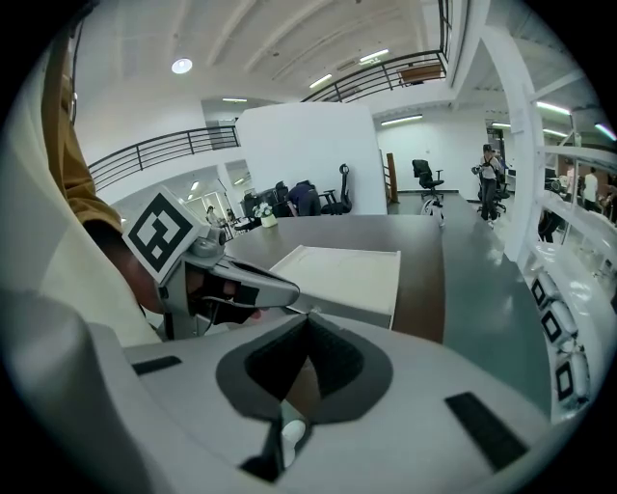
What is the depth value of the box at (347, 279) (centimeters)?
24.0 cm
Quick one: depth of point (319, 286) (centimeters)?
24.5 cm
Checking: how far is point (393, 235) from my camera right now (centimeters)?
50.1 cm
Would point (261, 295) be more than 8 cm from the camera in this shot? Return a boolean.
true
